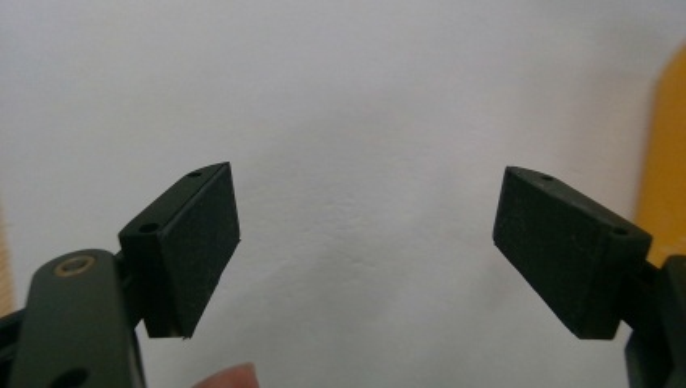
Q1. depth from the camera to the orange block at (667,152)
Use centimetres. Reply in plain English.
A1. In this image, the depth of the orange block at (667,152) is roughly 12.9 centimetres.

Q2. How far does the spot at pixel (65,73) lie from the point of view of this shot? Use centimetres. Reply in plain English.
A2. The range from the camera to the spot at pixel (65,73) is 19.6 centimetres.

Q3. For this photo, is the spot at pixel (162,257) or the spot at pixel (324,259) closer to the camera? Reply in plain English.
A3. Of the spot at pixel (162,257) and the spot at pixel (324,259), the shallower in depth is the spot at pixel (162,257).

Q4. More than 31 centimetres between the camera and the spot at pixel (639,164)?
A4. nope

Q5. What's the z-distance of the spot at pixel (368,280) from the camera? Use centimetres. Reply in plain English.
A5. The z-distance from the camera to the spot at pixel (368,280) is 12.9 centimetres.

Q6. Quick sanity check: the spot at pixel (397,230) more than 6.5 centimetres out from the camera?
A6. yep

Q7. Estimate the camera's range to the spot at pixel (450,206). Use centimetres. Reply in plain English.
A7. Along the camera's viewing axis, the spot at pixel (450,206) is 14.1 centimetres out.

